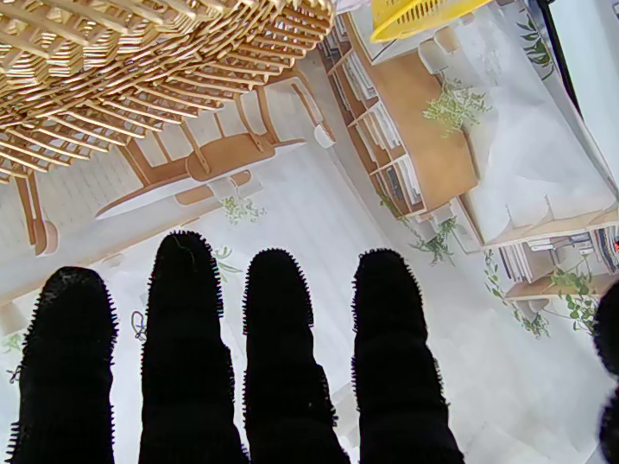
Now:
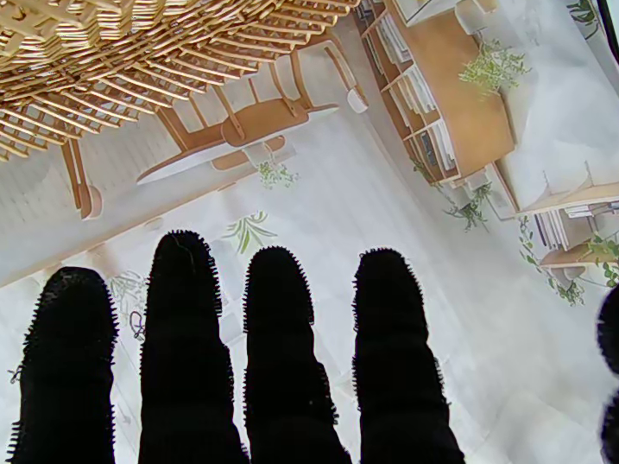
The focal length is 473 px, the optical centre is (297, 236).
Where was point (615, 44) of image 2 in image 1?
[569, 84]
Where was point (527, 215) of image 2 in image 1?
[492, 248]
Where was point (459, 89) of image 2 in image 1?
[423, 126]
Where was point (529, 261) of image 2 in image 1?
[495, 294]
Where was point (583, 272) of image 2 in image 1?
[547, 304]
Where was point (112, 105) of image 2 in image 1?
[62, 143]
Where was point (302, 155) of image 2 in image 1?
[268, 189]
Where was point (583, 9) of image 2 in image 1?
[539, 51]
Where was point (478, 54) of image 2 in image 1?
[441, 93]
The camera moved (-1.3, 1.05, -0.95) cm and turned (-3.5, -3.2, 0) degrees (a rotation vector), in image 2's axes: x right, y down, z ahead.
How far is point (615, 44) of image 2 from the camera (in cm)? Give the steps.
Match in image 1: (569, 84)
Lens distortion: small
Without the rotation = (569, 84) rotated by (3.5, 3.2, 0) degrees = (612, 45)
Shift in x = 612 − 615 = -3 px, too small to triangulate
Depth ≈ 126.5 cm
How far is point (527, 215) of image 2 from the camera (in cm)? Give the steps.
Match in image 1: (492, 248)
Lens distortion: small
Without the rotation = (492, 248) rotated by (3.5, 3.2, 0) degrees = (524, 219)
Shift in y = 219 − 215 = 4 px, too small to triangulate
Depth ≈ 112.1 cm
